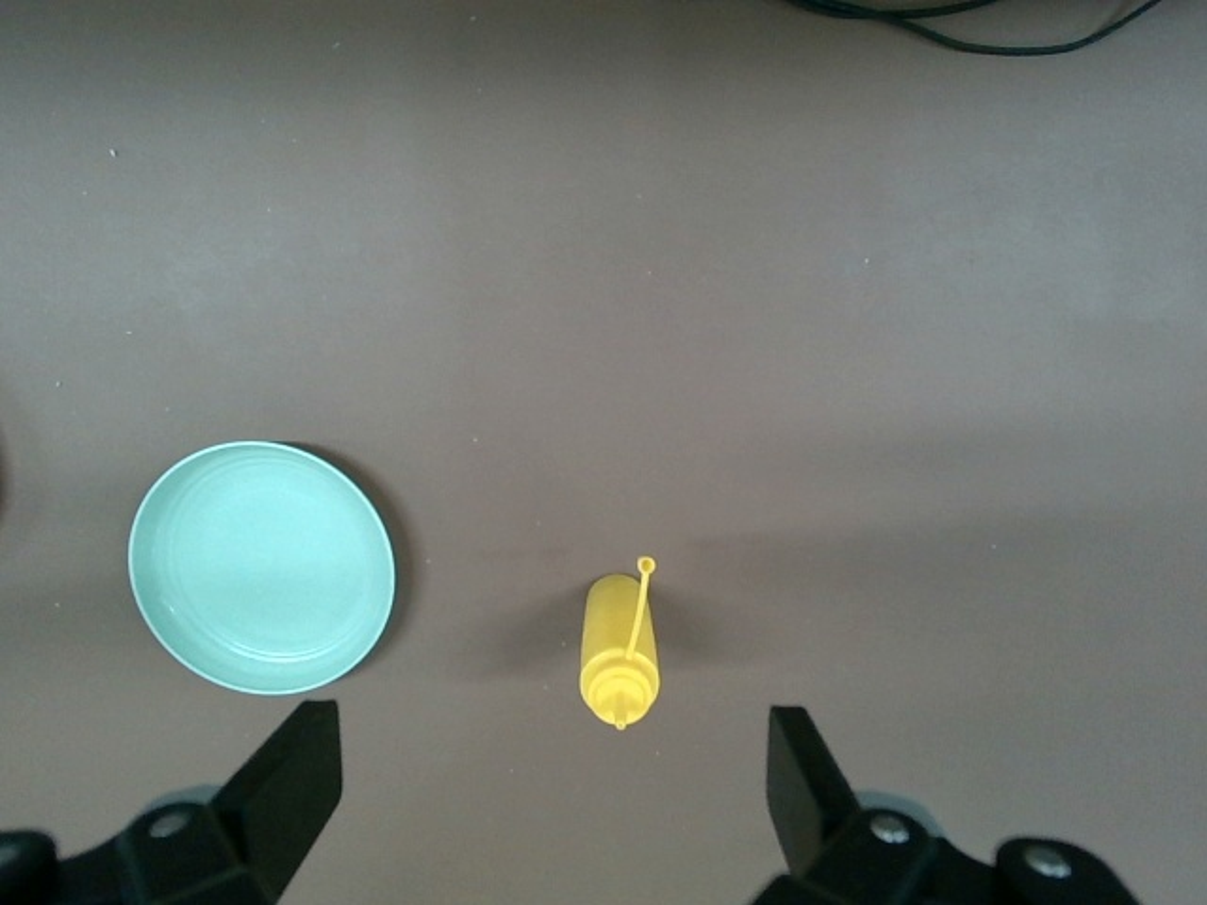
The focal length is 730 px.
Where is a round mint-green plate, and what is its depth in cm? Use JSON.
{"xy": [261, 560], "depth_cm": 55.9}
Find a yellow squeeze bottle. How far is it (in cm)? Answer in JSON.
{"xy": [617, 679], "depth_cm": 42.9}
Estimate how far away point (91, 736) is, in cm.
59.1
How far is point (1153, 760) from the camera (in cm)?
60.1
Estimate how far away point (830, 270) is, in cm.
52.9
